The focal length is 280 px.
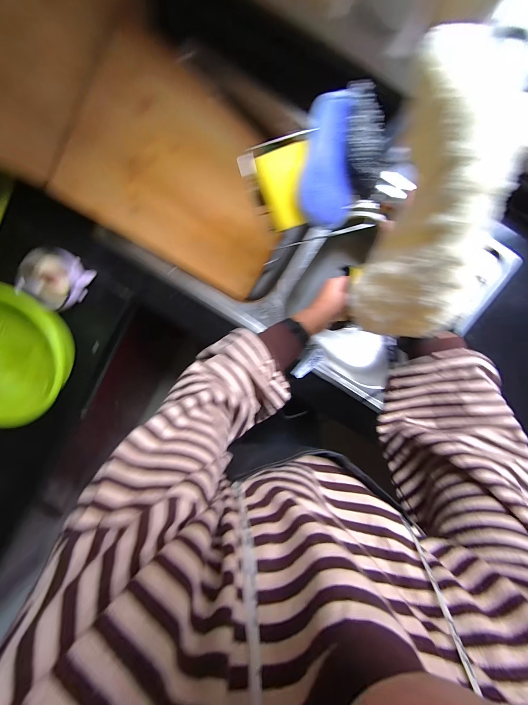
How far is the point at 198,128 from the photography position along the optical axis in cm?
53.4

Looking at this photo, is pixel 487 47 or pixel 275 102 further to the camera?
pixel 275 102

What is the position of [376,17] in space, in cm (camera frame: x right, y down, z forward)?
(15.0, -44.8, 37.1)

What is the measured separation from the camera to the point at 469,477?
291 mm

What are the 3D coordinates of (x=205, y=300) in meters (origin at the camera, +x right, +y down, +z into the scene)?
(-0.121, -0.108, 0.575)

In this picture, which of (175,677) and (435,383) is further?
(435,383)

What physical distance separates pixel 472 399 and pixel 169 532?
354 mm

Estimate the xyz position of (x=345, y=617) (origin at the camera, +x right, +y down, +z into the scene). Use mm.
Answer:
(42, 138, 144)

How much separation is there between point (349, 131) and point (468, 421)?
1.259 feet

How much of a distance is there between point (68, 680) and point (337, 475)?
0.230 m

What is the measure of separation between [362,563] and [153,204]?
0.645m

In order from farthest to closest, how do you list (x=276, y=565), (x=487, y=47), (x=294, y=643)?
(x=487, y=47), (x=276, y=565), (x=294, y=643)

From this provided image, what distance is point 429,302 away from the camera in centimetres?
24.8

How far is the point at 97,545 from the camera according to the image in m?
0.162

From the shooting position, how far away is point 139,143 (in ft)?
1.689

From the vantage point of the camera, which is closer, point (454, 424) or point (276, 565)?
point (276, 565)

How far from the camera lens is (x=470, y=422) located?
1.090 feet

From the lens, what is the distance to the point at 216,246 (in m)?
0.618

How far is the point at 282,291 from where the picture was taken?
0.568 metres

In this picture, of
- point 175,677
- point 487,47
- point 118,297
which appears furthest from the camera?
point 118,297

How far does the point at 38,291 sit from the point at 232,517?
0.601 meters

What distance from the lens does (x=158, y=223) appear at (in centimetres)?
57.2

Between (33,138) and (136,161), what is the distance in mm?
152
